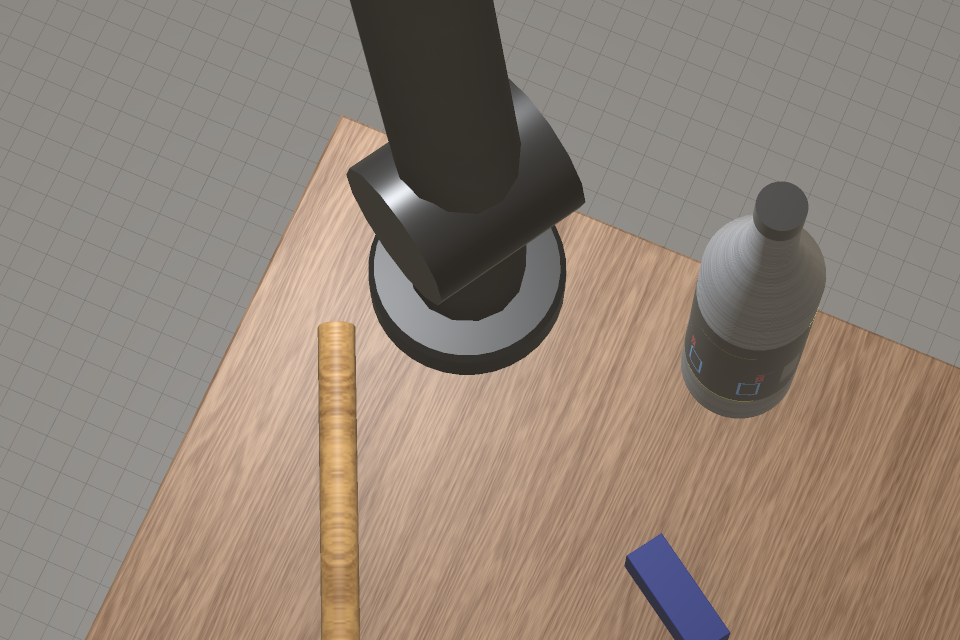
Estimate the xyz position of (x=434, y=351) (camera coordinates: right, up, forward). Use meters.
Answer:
(-0.030, -0.021, 1.876)

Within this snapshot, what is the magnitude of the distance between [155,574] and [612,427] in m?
0.315

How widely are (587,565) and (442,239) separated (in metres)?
0.280

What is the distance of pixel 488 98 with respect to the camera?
1.615 meters

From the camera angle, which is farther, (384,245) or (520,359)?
(520,359)

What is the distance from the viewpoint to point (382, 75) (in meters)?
1.584

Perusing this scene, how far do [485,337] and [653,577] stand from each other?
7.58 inches

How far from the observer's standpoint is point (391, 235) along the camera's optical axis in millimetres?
1748

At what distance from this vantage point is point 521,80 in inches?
106.67

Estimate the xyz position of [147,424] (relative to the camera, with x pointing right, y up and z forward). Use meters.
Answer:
(-0.302, -0.095, 2.605)

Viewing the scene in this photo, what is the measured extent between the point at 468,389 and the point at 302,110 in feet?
2.784

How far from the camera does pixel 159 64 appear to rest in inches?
106.90

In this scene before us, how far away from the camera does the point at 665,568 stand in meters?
1.834

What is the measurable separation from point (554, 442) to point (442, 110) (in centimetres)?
36.0

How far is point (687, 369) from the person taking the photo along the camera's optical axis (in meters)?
1.878

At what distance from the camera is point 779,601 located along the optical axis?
6.097 ft

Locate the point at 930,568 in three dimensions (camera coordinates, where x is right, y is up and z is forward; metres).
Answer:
(0.293, -0.162, 1.865)

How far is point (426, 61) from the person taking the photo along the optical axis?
155.3 centimetres

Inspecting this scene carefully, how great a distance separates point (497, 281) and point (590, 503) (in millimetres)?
167
